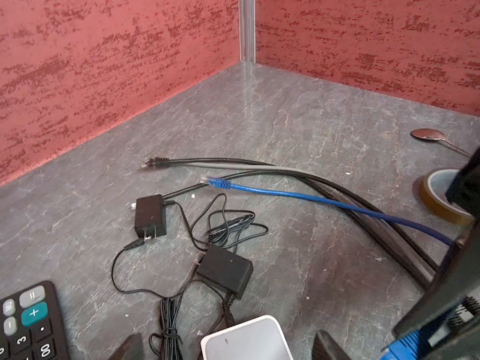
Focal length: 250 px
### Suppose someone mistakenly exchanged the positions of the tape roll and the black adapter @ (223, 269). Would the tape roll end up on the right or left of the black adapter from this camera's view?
Left

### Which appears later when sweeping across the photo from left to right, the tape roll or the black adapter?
The tape roll

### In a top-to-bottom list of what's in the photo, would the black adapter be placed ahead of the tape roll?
No

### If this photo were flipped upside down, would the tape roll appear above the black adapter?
No

